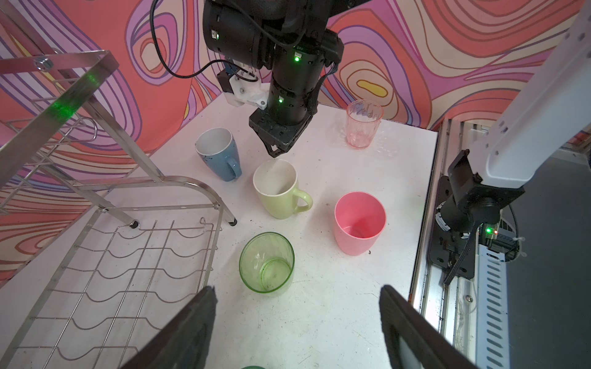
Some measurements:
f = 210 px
If the screen darkens row by row starting at the top, which of the opaque pink tumbler near (360, 212) or the blue mug near (224, 152) goes dark first?
[1] the blue mug
[2] the opaque pink tumbler

1

Shove the blue mug near (224, 152) away from the opaque pink tumbler near (360, 212): does it go left or right in this picture?
[1] left
[2] right

1

